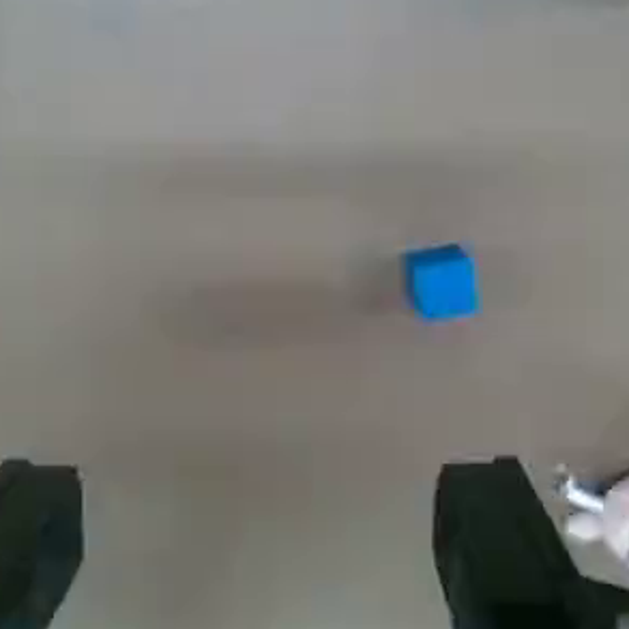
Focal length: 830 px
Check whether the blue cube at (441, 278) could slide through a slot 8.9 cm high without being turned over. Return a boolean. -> True
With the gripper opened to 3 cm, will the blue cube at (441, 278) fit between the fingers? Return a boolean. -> False
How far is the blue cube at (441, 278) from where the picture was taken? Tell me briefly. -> Somewhere near 50.6 cm.
